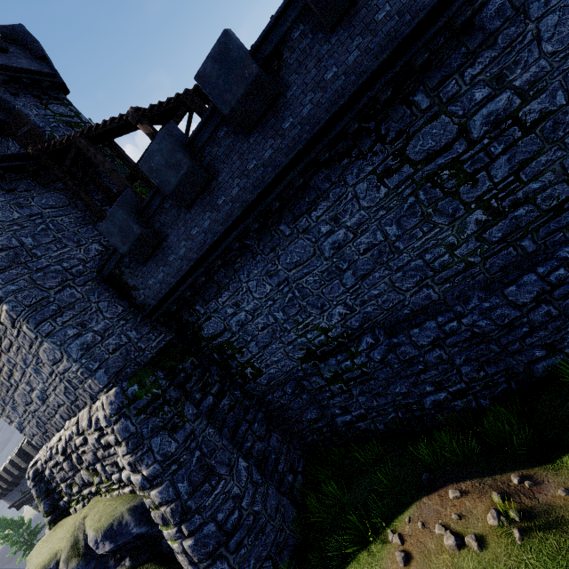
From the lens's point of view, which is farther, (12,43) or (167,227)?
(12,43)

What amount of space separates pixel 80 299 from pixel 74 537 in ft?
30.1

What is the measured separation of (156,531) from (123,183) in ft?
41.7

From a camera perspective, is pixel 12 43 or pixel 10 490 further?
pixel 10 490

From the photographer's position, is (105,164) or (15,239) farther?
(105,164)

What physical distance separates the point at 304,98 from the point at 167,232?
6.05m

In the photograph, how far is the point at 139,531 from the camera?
926cm

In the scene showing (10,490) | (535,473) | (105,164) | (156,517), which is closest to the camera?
(535,473)

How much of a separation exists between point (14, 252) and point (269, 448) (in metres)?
11.8

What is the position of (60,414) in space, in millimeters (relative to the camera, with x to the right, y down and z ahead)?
(-9315, 5426, 11852)

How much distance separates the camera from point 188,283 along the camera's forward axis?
10695mm

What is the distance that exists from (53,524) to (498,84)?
2361 centimetres

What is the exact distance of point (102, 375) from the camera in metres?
9.77

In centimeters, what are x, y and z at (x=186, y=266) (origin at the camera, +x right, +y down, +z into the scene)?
(-357, -66, 1033)

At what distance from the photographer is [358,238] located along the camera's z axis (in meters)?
9.02

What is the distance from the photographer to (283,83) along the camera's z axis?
7312 millimetres

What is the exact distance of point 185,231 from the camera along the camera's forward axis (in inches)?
384

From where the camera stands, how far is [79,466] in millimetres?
11609

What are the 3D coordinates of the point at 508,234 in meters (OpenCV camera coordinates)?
(6.31, -1.42, 8.03)

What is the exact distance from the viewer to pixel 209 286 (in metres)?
11.1

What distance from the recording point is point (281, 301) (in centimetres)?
1063

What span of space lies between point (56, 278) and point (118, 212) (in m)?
3.66

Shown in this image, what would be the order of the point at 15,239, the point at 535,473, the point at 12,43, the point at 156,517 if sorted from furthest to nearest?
the point at 12,43, the point at 15,239, the point at 156,517, the point at 535,473
